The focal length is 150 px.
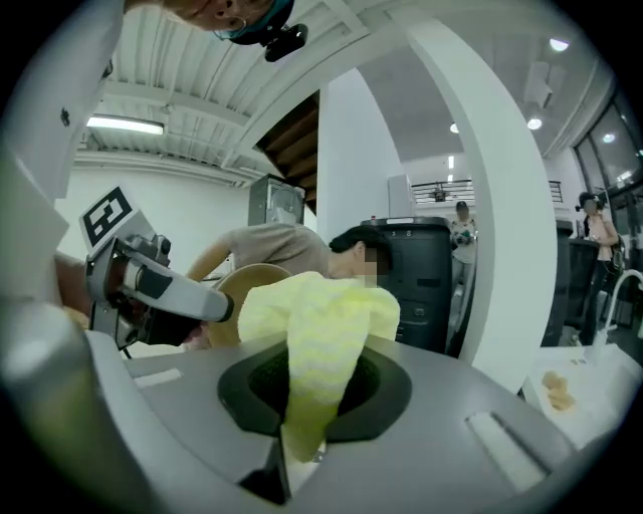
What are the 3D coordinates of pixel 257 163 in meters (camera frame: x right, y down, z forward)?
(-1.150, -1.662, 2.397)

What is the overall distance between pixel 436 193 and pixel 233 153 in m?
5.788

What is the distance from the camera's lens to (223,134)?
1669 mm

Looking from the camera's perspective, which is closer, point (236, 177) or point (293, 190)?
point (293, 190)

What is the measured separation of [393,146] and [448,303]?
112.86 inches

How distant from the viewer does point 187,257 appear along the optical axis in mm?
2176

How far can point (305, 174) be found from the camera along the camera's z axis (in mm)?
2196

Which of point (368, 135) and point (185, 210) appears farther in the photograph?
point (185, 210)

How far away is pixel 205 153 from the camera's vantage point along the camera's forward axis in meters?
2.012

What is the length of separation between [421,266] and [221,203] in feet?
10.982

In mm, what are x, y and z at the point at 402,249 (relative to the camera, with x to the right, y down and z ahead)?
(417, -26, 723)

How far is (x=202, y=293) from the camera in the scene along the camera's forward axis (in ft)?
0.339

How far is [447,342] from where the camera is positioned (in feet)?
2.249

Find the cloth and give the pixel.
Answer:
(323, 330)

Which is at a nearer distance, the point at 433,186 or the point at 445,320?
the point at 445,320

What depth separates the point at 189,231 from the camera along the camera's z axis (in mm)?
2206

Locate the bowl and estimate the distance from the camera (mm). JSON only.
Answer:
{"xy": [241, 283], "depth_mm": 152}

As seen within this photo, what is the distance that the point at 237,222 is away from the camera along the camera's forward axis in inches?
113.83

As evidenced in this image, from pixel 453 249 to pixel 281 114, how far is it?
198.5cm
